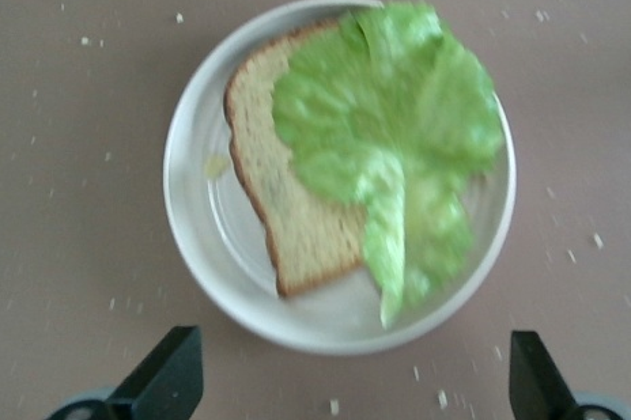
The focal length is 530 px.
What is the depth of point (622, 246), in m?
0.31
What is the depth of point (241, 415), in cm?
31.2
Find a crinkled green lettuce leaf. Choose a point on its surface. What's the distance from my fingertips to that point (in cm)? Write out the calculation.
Where the fingertips would meet: pixel (360, 342), depth ≈ 16.4 cm
Crinkled green lettuce leaf: pixel (386, 117), depth ≈ 29.3 cm
Forward = object depth - fingertip depth = 29.3 - 16.4 = 12.9 cm
Right of the fingertips ≈ 0.6 cm
Down from the fingertips ≈ -7.8 cm
Total distance = sqrt(forward^2 + right^2 + down^2) = sqrt(12.9^2 + 0.6^2 + (-7.8)^2) = 15.1 cm
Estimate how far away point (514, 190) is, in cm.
31.3
